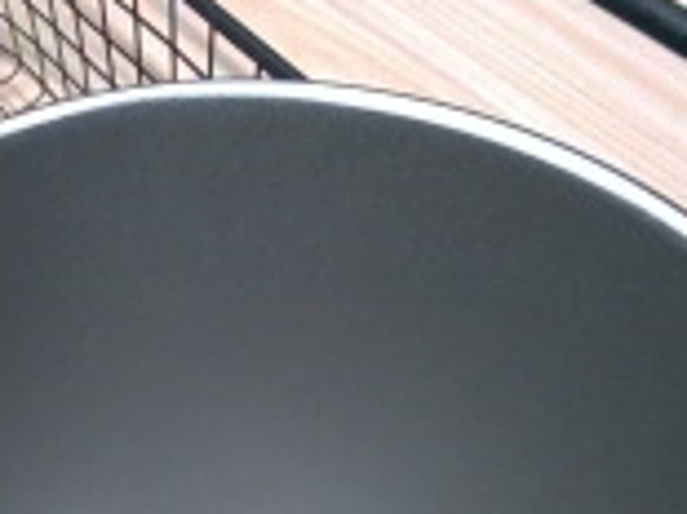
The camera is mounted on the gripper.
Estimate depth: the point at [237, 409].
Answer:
The camera is 9.7cm from the point at [237, 409].
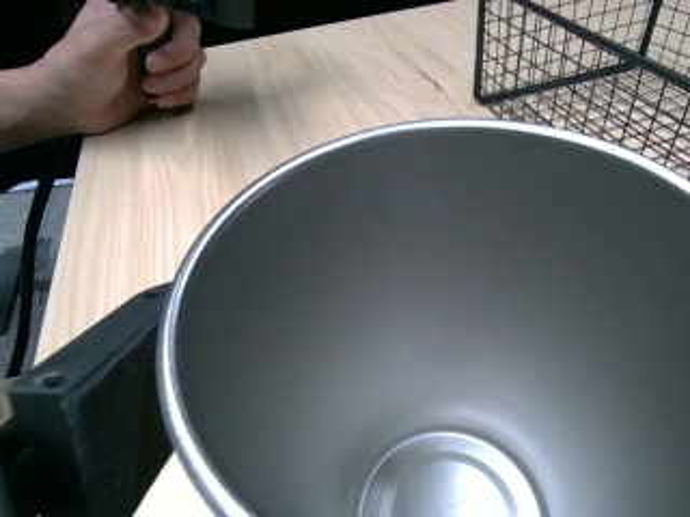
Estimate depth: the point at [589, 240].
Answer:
The camera is 7.9cm from the point at [589, 240].
